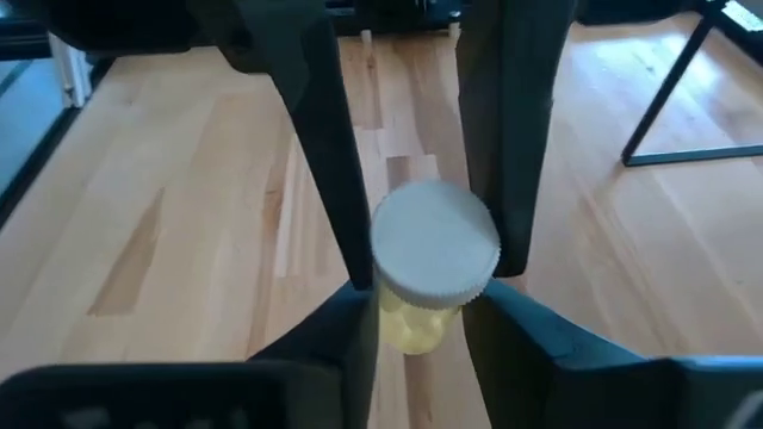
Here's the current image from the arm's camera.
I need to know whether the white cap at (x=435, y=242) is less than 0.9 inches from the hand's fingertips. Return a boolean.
false
